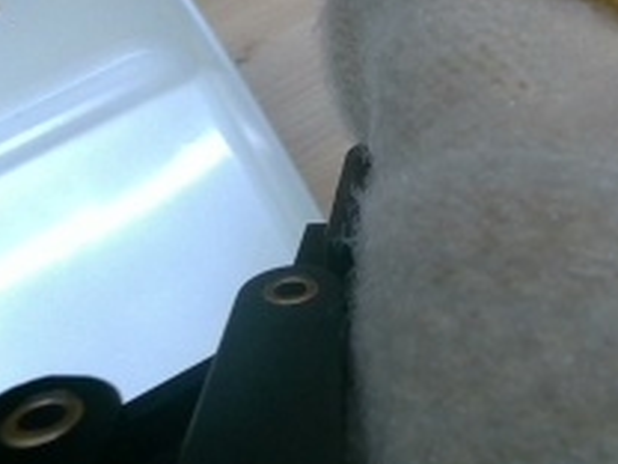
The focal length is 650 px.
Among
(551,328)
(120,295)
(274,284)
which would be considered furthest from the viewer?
(120,295)

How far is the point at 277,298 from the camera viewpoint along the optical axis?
8.4cm

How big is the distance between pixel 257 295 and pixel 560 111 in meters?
0.043

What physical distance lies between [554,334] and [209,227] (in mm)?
253

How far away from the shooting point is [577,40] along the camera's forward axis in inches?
2.59

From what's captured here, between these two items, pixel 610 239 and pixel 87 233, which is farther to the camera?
pixel 87 233

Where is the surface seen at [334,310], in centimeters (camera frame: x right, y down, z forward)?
(0.3, 0.9, 7.9)

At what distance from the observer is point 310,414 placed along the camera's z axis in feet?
0.208

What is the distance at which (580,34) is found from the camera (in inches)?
2.60

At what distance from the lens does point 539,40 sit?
6.6cm

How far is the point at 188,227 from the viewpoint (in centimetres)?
30.4

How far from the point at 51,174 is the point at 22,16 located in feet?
0.232

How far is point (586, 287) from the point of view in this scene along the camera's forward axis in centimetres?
5.9

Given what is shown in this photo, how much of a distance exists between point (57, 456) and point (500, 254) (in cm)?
4.5

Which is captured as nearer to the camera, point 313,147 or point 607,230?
point 607,230

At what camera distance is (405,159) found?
71 millimetres

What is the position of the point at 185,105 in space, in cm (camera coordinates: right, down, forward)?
(-5.6, -6.0, 31.4)

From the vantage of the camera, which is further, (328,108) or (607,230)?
(328,108)

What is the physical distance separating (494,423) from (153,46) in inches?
11.40

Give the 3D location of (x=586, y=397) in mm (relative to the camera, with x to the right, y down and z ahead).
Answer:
(26, 16, 58)

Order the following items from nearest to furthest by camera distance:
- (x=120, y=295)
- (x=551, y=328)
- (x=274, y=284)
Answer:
(x=551, y=328), (x=274, y=284), (x=120, y=295)

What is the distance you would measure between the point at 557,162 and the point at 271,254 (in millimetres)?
239

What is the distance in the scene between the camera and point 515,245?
6.1 cm
